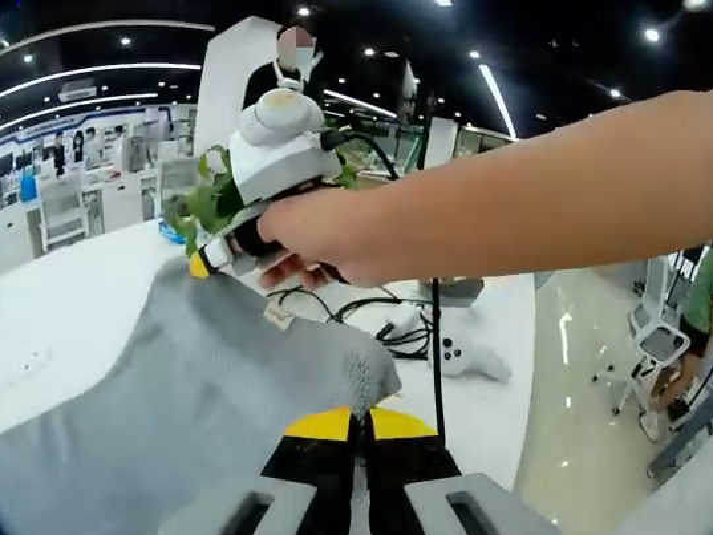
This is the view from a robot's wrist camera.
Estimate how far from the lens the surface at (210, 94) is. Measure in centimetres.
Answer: 277.9 centimetres
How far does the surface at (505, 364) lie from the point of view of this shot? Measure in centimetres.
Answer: 35.9 centimetres
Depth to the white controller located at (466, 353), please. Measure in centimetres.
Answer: 36.5 centimetres
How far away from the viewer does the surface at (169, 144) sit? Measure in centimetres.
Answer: 247.9 centimetres
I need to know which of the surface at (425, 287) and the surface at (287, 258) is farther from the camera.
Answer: the surface at (425, 287)
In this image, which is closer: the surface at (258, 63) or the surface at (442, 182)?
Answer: the surface at (442, 182)
